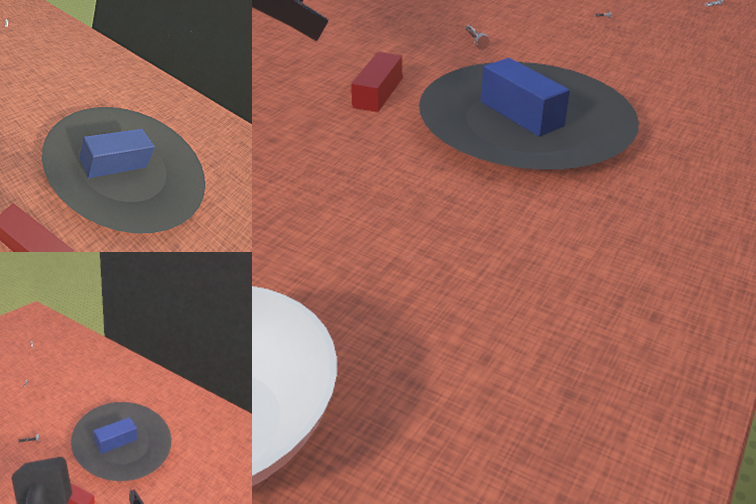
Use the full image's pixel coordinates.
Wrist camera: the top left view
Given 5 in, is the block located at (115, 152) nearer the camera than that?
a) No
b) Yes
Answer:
a) No
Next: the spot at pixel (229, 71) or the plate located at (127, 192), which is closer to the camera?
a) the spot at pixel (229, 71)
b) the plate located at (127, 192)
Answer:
b) the plate located at (127, 192)
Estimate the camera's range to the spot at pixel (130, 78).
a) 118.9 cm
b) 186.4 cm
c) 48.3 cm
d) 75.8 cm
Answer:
c) 48.3 cm
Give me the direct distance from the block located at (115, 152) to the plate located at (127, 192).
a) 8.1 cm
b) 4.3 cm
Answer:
b) 4.3 cm
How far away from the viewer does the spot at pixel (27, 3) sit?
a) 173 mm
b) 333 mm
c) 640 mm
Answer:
c) 640 mm
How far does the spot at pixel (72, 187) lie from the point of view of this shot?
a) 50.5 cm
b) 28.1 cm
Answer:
b) 28.1 cm
